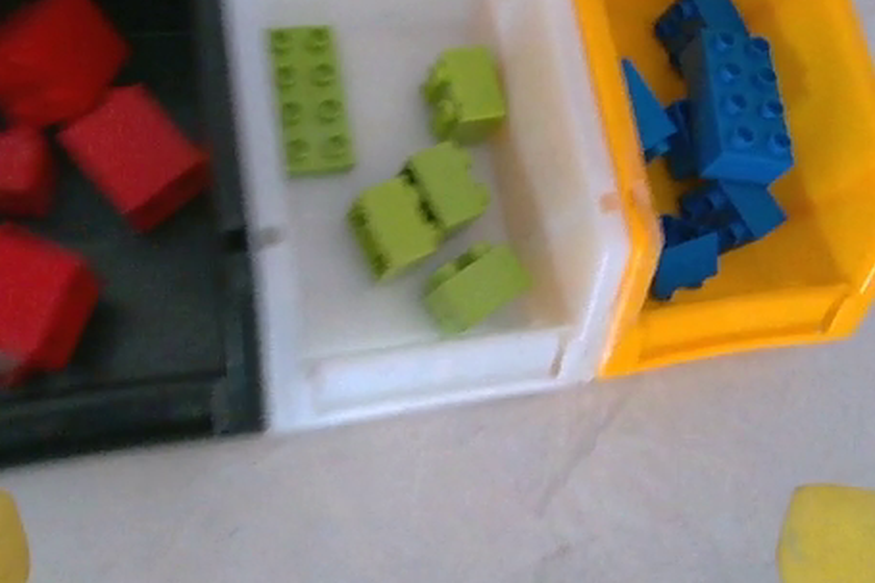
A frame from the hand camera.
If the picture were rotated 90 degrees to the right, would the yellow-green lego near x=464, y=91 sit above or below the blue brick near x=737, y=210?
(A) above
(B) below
(A) above
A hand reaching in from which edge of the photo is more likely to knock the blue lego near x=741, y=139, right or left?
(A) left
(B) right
(B) right
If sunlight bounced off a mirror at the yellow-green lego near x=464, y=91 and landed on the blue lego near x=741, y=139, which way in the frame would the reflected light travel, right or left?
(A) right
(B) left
(A) right
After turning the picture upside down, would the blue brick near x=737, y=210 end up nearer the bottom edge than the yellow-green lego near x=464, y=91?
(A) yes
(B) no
(B) no
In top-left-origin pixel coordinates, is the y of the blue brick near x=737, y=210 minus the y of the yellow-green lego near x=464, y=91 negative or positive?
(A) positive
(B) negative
(A) positive
